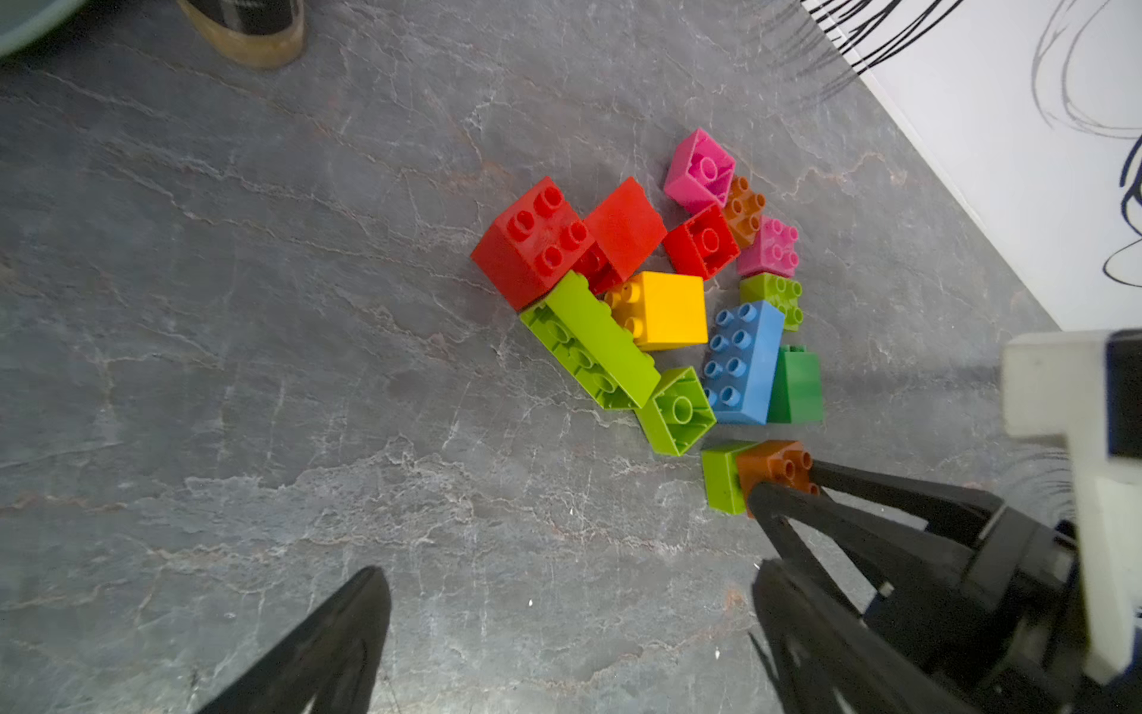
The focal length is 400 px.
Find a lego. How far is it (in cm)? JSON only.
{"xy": [568, 321], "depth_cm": 16.6}
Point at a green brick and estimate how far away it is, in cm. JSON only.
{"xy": [675, 417], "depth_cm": 20.0}
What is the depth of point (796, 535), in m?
0.191
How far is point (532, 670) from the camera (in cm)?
17.7
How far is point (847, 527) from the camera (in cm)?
16.3
